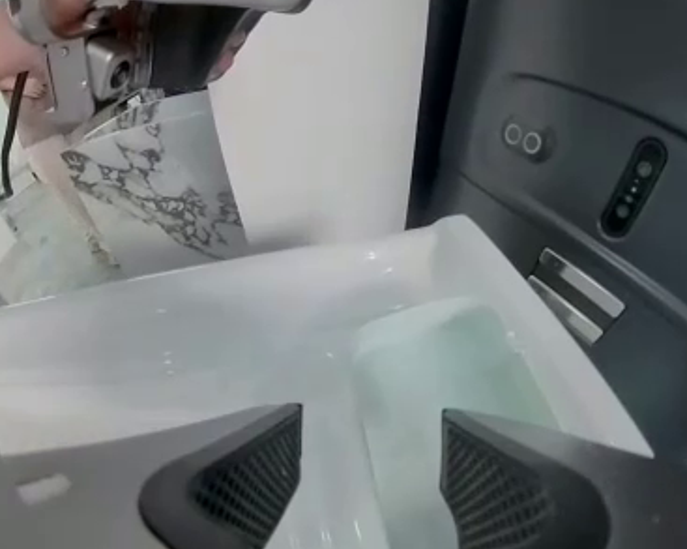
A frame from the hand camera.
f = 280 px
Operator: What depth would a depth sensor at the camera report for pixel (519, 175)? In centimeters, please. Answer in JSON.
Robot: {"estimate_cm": 25.4}
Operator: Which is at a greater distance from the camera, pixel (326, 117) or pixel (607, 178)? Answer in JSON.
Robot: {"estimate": "pixel (326, 117)"}
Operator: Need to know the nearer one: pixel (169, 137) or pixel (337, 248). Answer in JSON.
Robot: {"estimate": "pixel (337, 248)"}
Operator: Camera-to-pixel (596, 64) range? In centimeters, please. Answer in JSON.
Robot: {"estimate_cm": 14.2}
